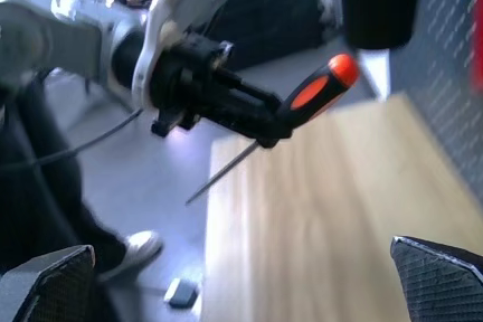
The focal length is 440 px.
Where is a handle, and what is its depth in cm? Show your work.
Pixel: (335, 77)
Edges: (286, 124), (353, 58)
Apparent span = sqrt((353 - 286)**2 + (124 - 58)**2) = 94 px
Physical span ~ 6.0 cm
Distance = focal length * physical span / apparent span = 440 * 6.0 / 94 = 28.1 cm
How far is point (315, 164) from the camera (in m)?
0.560
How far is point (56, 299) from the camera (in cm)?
7.9
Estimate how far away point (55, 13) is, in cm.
31.3
